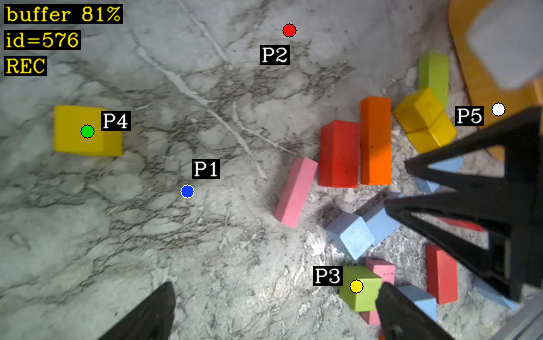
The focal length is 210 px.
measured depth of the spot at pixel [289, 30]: 209 millimeters
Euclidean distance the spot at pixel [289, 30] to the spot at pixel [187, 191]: 177 millimeters
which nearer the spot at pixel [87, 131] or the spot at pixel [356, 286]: the spot at pixel [87, 131]
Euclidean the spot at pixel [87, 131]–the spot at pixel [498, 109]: 401 millimeters
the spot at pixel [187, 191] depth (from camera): 184 millimeters
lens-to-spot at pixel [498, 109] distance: 237 millimeters
